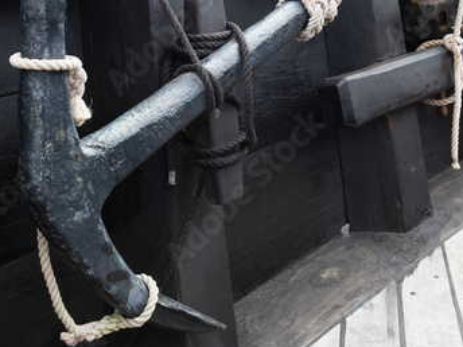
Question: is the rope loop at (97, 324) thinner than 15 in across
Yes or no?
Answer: Yes

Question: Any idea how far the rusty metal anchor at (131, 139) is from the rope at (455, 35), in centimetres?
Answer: 150.9 cm

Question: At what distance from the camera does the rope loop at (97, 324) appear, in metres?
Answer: 2.126 m

